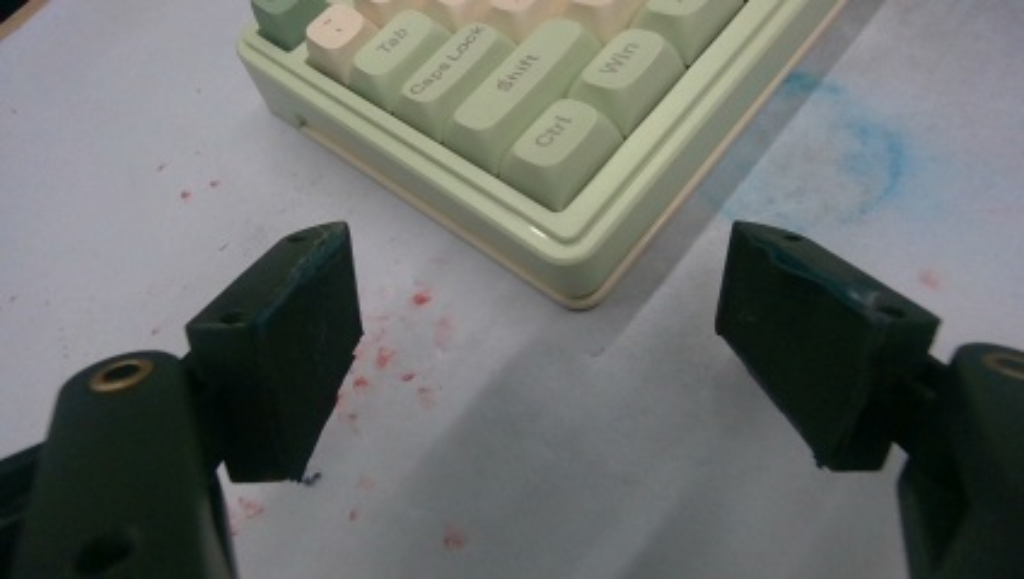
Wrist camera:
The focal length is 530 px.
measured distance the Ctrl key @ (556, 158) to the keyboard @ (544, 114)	0.5 inches
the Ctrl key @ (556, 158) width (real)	0.9 inches
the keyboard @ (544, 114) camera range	4.5 inches
